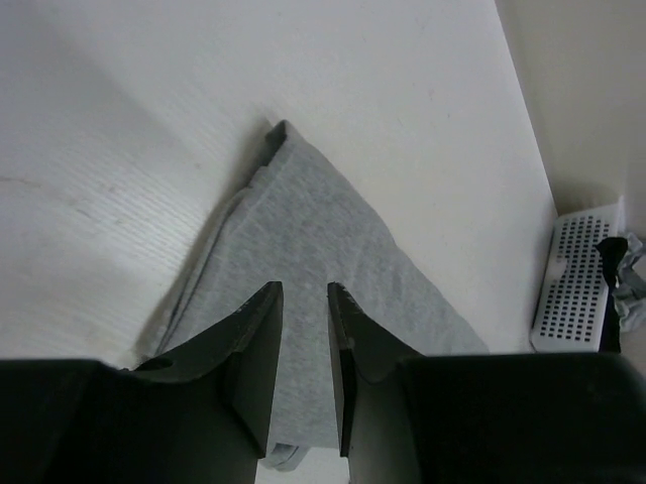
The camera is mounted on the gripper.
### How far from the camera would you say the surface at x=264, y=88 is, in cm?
Roughly 23.7 cm.

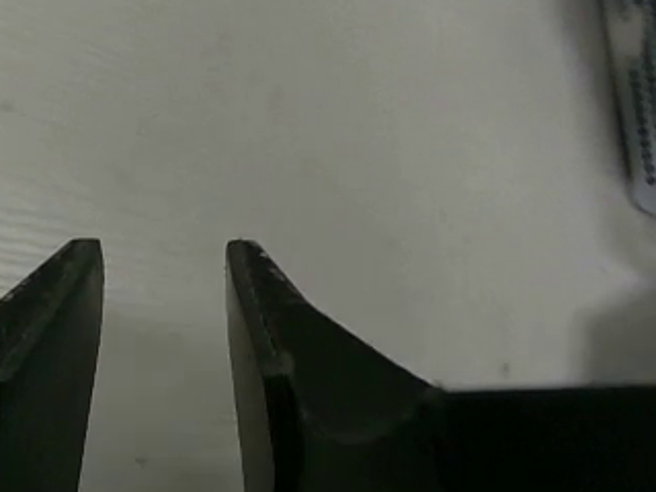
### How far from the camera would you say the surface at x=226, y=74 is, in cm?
Roughly 35.9 cm.

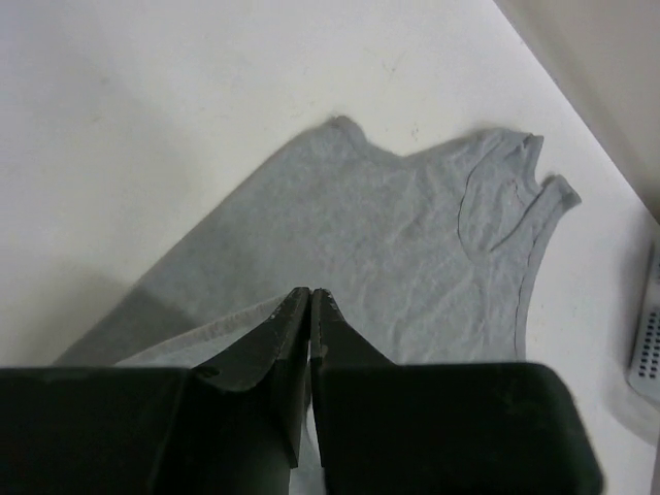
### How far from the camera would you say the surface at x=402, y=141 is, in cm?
Roughly 36.7 cm.

